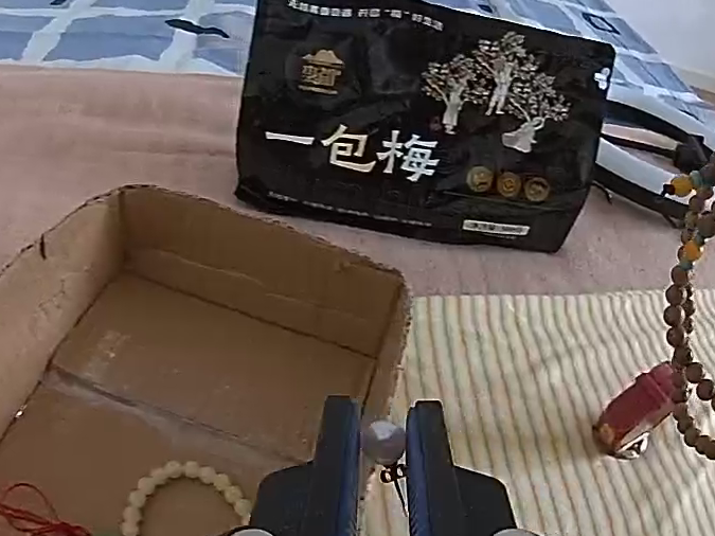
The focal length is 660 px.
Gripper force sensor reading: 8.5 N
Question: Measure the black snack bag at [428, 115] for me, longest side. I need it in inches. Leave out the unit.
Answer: 9

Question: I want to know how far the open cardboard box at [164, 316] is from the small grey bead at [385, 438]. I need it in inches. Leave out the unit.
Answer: 9

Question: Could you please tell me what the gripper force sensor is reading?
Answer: The gripper force sensor is reading 8.5 N.

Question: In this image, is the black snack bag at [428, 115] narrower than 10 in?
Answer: yep

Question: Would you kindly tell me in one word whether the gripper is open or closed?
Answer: Closed

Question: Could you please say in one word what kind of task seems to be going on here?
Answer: Sorting

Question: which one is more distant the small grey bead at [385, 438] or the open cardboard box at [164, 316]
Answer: open cardboard box

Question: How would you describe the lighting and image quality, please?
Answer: Bright lighting, slightly soft and grainy

